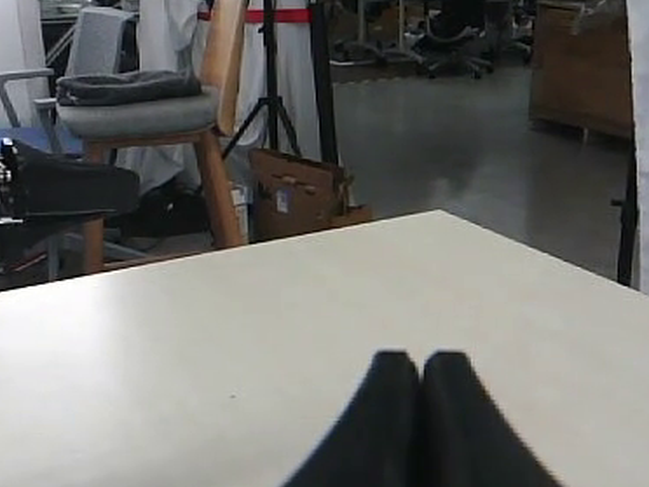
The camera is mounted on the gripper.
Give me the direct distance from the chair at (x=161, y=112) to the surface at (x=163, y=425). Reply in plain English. Looks like 144.3 centimetres.
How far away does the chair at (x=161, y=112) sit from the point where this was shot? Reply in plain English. Close to 203.2 centimetres.
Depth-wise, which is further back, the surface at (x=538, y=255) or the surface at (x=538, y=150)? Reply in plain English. Probably the surface at (x=538, y=150).
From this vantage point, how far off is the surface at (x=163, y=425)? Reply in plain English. Estimated at 68.3 centimetres.
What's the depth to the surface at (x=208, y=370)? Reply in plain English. Maybe 76.5 centimetres.
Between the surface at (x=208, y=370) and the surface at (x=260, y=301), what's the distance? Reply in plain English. They're about 15.7 centimetres apart.
